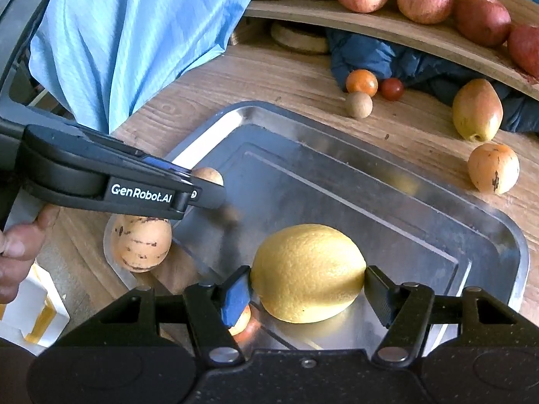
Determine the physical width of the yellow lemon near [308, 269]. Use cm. About 5.2 cm.
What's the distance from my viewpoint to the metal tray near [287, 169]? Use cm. About 24.5 cm.
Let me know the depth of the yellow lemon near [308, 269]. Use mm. About 123 mm.
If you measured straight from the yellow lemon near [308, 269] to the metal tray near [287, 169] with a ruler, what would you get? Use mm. About 136 mm.
